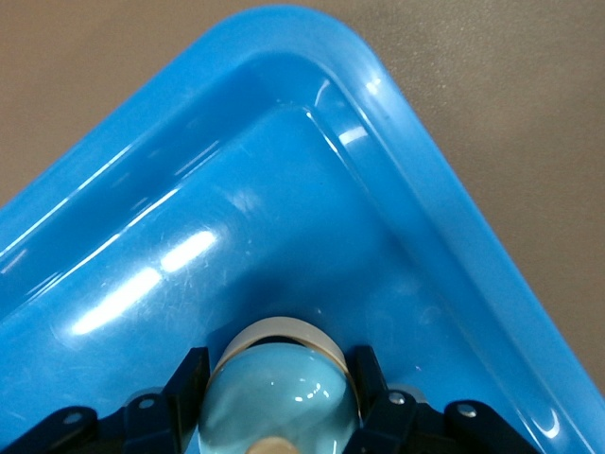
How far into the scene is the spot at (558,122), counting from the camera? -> 13.4 cm.
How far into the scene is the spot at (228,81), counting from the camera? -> 10.9 cm.
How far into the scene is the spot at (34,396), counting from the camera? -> 16.7 cm.
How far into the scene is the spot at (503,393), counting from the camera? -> 15.2 cm.
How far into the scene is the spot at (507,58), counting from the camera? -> 13.2 cm.
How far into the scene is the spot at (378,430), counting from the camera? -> 9.1 cm.
